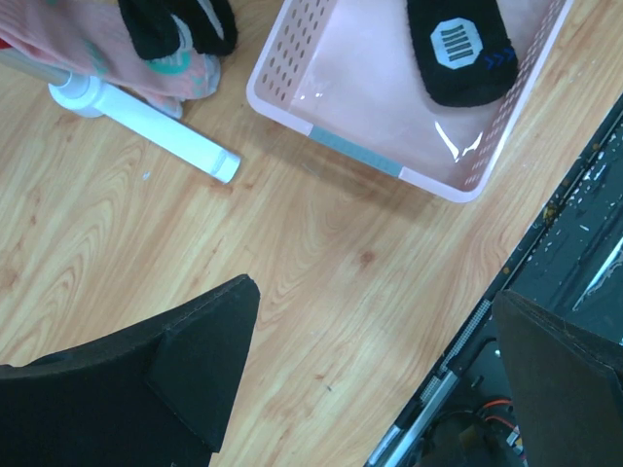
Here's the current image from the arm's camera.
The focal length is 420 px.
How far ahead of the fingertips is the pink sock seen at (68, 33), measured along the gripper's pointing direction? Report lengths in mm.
228
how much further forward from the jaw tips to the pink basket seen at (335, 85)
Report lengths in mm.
302
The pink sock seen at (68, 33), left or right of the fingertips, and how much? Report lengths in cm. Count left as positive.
22.9
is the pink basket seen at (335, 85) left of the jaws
yes
